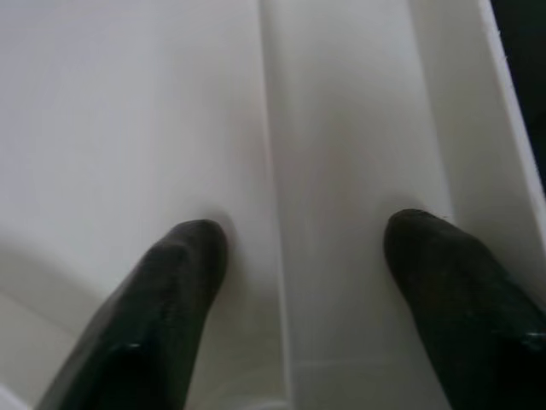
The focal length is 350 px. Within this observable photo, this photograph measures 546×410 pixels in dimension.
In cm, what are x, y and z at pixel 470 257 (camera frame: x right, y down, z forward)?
(3.8, 1.1, 6.7)

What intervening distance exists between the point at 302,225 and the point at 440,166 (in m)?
0.047

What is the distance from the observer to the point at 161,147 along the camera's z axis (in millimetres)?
115

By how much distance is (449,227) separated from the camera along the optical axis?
0.078 meters

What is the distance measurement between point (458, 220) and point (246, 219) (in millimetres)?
64

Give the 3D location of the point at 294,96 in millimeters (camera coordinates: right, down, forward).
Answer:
(6, -36, 118)

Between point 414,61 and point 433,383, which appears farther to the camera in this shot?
point 414,61

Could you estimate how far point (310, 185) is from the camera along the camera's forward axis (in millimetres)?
109

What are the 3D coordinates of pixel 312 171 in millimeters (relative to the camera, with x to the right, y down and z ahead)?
(12, -10, 110)

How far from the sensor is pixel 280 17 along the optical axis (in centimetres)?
12.4

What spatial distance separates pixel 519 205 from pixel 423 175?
3.2cm

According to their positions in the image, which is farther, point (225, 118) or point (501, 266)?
point (225, 118)

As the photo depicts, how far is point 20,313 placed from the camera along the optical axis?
101mm

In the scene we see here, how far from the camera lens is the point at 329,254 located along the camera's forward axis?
10.3 centimetres

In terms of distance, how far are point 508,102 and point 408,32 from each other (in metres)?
0.048

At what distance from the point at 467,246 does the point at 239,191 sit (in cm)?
6.4

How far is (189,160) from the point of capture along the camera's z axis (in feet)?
0.370

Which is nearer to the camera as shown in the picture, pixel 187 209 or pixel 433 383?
pixel 433 383

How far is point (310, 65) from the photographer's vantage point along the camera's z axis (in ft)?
0.389

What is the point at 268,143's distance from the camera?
11.2 cm

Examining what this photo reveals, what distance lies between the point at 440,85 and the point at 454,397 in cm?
8.8
